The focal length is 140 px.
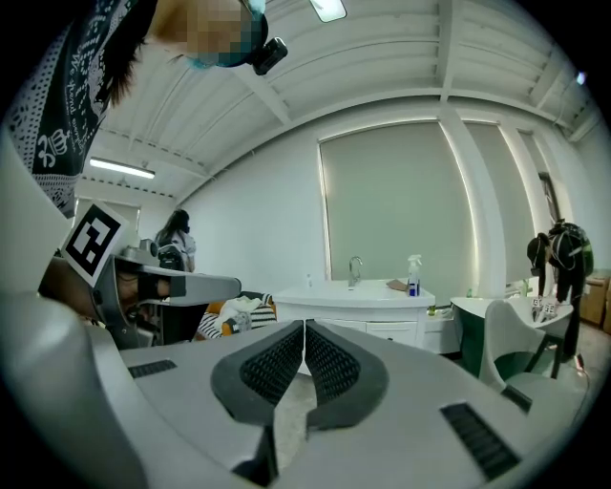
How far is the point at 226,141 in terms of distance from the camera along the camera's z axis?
5.987 feet

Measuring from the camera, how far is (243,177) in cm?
201.5

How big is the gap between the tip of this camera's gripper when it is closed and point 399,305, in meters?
0.779

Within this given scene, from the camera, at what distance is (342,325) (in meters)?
0.803

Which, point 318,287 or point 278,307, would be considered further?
point 318,287

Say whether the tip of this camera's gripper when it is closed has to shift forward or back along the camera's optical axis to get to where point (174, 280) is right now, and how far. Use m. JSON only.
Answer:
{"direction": "back", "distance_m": 0.021}

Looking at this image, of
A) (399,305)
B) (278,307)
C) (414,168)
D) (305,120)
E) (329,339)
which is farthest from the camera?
(305,120)

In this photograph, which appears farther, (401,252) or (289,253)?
(289,253)

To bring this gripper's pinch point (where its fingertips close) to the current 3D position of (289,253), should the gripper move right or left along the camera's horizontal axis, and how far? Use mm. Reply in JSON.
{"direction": "left", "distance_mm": 169}

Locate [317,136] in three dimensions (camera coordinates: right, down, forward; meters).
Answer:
(0.151, -1.433, 1.553)

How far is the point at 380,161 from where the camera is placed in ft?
4.341

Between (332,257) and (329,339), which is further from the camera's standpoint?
(332,257)

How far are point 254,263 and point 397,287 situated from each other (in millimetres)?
1595

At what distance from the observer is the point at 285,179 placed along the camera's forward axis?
1662 mm

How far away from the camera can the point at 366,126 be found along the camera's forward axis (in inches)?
53.83

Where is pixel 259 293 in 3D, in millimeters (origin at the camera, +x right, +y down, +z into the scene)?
(-552, 546, 1607)

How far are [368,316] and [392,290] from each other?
0.338m

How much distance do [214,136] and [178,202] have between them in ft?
8.397

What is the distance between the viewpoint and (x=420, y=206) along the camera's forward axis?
3.753 feet

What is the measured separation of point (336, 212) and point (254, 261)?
1.179 m

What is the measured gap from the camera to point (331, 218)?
60.08 inches

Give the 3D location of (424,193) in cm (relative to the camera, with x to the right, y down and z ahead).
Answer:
(118.1, -54.2, 112.8)

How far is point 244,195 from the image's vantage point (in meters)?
1.962

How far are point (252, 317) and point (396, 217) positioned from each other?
5.473 feet

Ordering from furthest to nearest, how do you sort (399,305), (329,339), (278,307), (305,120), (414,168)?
(305,120) → (414,168) → (278,307) → (399,305) → (329,339)

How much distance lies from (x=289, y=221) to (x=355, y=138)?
1.323 meters

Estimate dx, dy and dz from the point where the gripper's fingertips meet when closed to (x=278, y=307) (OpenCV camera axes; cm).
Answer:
(-19.5, 38.5, 89.2)
